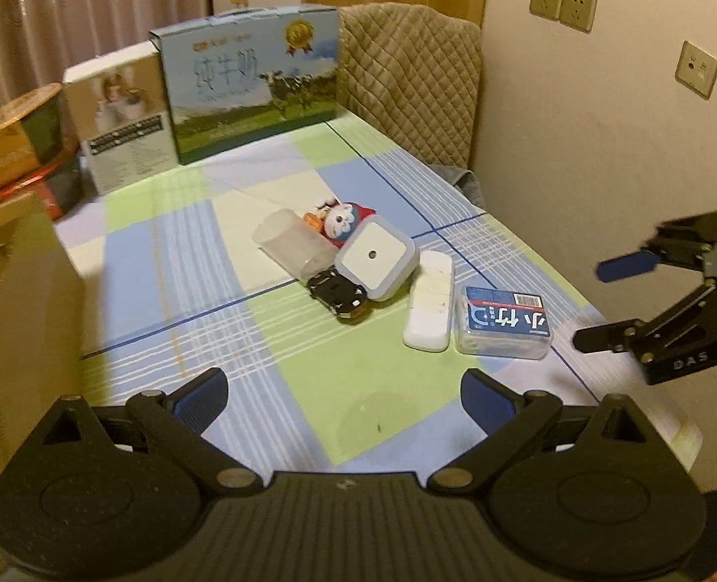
Of the two, pixel [407, 549] and pixel [312, 293], the one nearest the camera is pixel [407, 549].
Of pixel [303, 164] and pixel [536, 359], the more distant from the viewpoint is pixel [303, 164].
The direct distance between pixel [298, 209] and pixel [312, 293] works out to 13 centimeters.
The z-distance from the camera to pixel [576, 297] is 35 centimeters.
The actual distance between pixel [536, 359] and pixel [576, 297] is close to 11 centimeters.
Pixel [407, 549] and pixel [263, 281] are 32 centimeters apart.
The range from the camera to pixel [298, 209] is 42 centimeters.
